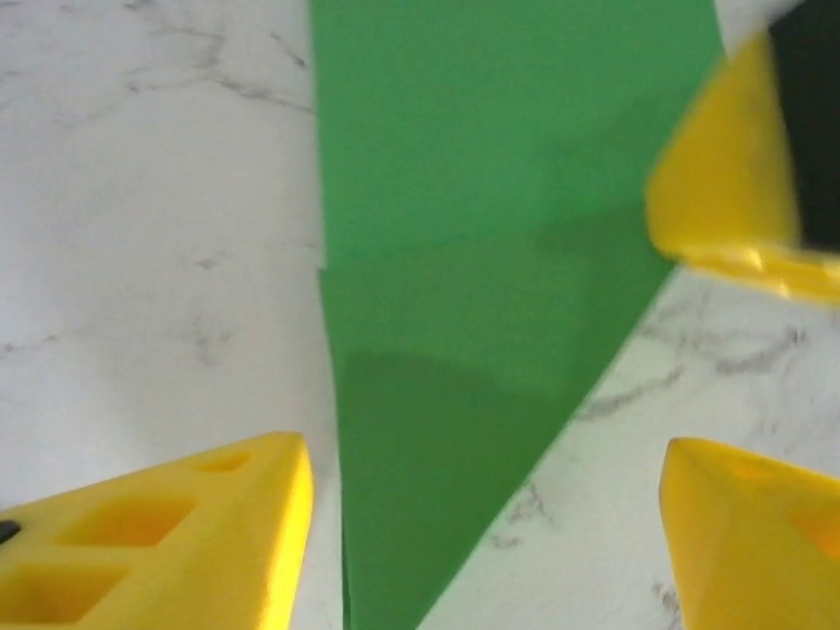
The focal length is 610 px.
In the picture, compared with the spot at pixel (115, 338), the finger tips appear lower.
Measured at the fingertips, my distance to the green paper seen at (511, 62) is 11.1 cm.
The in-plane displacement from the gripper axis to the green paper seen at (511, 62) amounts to 0.5 cm to the right and 4.4 cm up.
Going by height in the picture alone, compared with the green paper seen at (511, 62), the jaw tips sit lower.
